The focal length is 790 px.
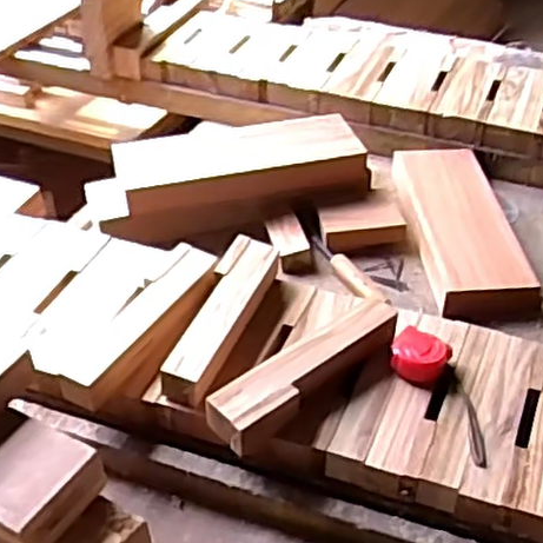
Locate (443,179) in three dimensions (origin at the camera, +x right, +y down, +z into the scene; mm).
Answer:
(273, -140, 1270)

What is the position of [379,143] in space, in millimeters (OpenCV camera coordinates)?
(187, -214, 1388)

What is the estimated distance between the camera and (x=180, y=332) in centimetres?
89.5

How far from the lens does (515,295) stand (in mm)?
1087

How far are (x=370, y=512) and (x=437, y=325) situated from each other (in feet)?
0.87

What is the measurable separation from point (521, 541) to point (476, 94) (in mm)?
867

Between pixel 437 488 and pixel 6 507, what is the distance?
1.363ft

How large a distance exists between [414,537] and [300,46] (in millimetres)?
1049

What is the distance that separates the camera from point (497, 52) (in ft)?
5.45

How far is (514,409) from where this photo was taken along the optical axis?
0.84 m

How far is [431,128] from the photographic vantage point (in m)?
1.37

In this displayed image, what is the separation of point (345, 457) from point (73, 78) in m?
1.09

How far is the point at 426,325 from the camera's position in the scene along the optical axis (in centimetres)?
95.6

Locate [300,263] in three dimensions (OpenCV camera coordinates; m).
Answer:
(0.045, -0.008, 1.172)

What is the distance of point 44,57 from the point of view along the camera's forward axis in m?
1.64

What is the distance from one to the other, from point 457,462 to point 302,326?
262 millimetres

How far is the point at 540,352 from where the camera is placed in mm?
909

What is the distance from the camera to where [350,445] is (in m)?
0.81
